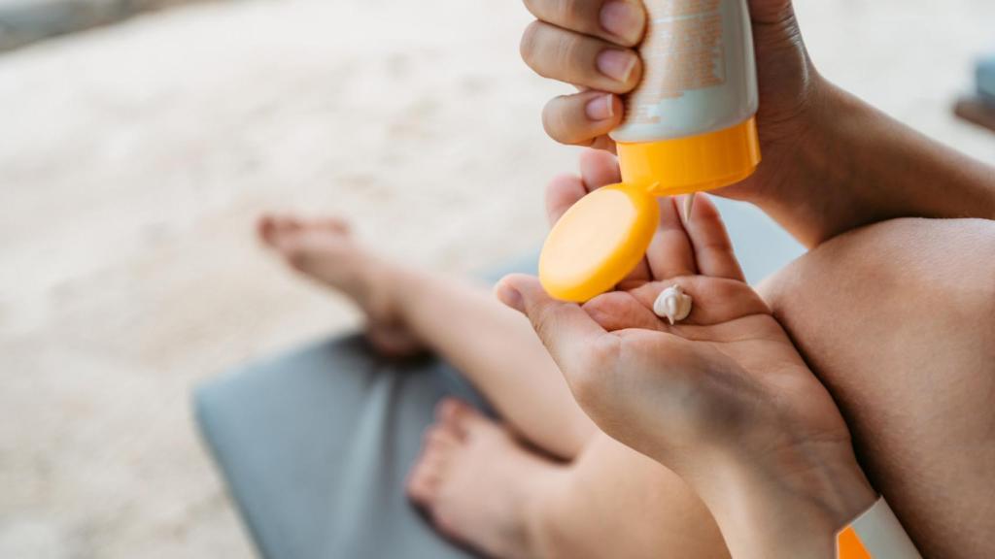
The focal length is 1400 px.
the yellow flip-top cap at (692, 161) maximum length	4.8 centimeters.
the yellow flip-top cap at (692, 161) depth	47.9 centimeters.
